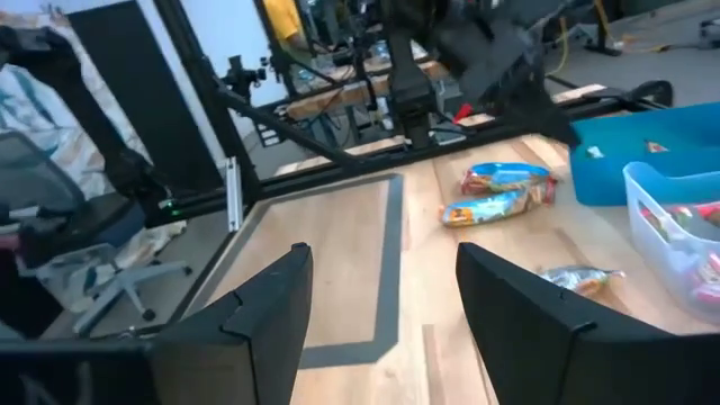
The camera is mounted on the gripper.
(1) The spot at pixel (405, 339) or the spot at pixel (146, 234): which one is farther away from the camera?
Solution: the spot at pixel (146, 234)
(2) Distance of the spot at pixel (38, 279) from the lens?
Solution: 203.0 cm
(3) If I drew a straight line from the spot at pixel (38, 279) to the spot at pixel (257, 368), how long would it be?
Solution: 268.3 cm
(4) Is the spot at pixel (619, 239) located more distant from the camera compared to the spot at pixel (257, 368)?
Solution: yes
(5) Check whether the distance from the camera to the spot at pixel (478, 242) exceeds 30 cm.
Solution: yes
